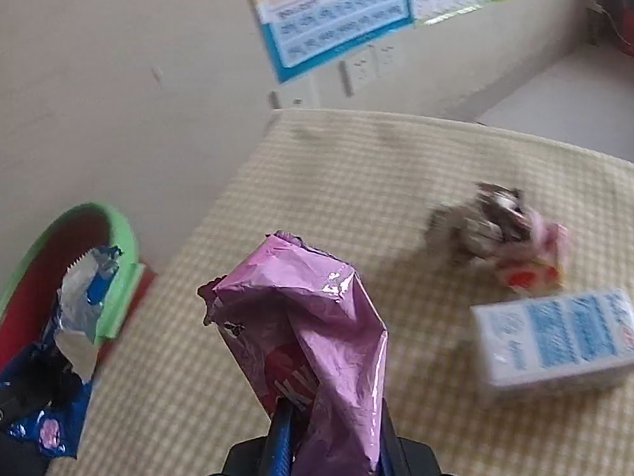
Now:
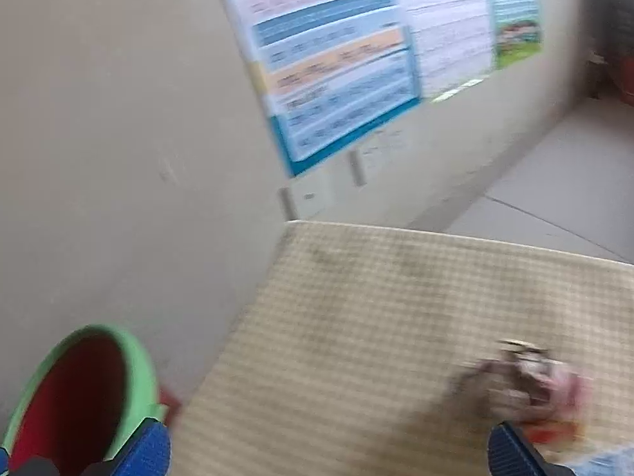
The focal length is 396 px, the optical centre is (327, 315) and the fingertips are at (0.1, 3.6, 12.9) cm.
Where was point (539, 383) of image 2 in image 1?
[514, 218]
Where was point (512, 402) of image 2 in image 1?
[487, 232]
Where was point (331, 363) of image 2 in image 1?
[310, 218]
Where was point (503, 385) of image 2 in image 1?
[477, 215]
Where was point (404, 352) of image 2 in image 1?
[384, 208]
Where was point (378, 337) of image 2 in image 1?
[358, 196]
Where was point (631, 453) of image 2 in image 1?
[616, 299]
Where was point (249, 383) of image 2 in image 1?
[229, 239]
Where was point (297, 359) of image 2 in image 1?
[277, 217]
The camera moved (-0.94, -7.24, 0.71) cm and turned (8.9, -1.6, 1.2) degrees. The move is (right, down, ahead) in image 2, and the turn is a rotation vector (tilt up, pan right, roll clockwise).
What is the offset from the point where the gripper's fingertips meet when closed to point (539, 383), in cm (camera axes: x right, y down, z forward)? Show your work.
Match in image 1: (514, 218)
Lens distortion: too large to triangulate
Depth ~ 22.5 cm
Right of the camera ~ 13.5 cm
Down from the camera ~ 4.3 cm
Offset = (right, down, depth) - fingertips = (13.5, 4.3, 22.5) - (0.1, 3.6, 12.9) = (13.4, 0.7, 9.6) cm
Between the fingers? no
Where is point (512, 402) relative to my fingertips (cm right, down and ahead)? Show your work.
Match in image 1: (487, 232)
Lens distortion: too large to triangulate
Depth ~ 22.4 cm
Right of the camera ~ 11.5 cm
Down from the camera ~ 5.4 cm
Offset = (right, down, depth) - fingertips = (11.5, 5.4, 22.4) - (0.1, 3.6, 12.9) = (11.4, 1.8, 9.5) cm
Between the fingers? no
